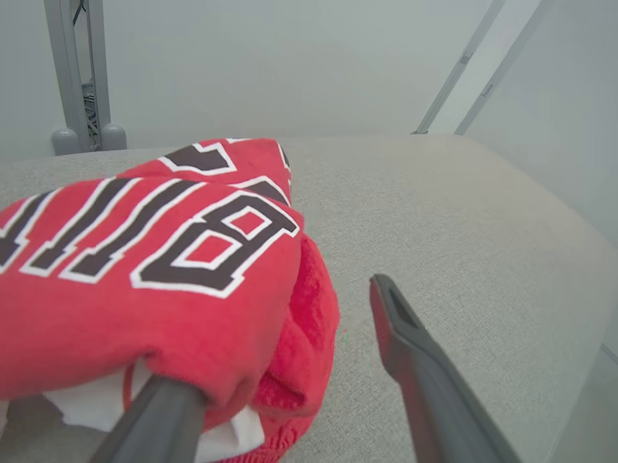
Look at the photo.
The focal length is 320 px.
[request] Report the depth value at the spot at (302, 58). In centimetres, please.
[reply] 64.4 centimetres
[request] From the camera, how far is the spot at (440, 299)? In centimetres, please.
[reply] 29.9 centimetres
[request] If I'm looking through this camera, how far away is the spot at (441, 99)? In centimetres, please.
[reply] 99.2 centimetres
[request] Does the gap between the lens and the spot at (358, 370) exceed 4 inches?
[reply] yep
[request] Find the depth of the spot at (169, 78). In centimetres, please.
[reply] 53.2 centimetres
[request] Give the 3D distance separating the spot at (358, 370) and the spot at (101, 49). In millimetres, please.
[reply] 545 millimetres
